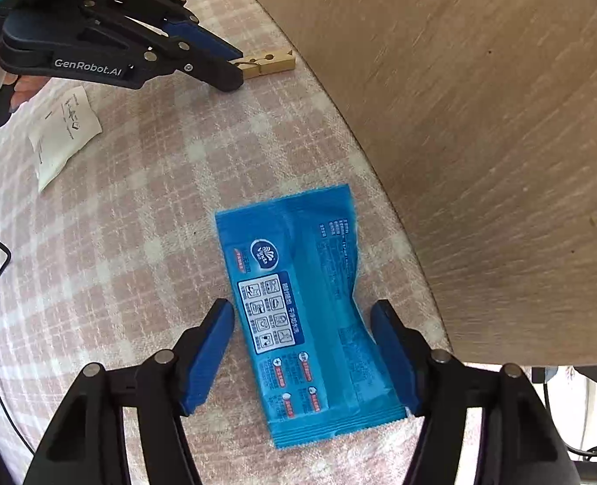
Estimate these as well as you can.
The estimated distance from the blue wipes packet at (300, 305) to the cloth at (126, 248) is 10.2 cm.
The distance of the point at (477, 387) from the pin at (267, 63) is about 19.6 cm.
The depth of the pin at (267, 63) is 14.3 cm.
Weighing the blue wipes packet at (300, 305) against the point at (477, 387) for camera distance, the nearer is the point at (477, 387).
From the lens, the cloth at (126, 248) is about 13.0 cm away.
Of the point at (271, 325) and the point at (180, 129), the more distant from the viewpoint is the point at (180, 129).
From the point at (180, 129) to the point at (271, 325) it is 12.5 cm.
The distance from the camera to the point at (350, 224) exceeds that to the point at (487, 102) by 6.4 cm.
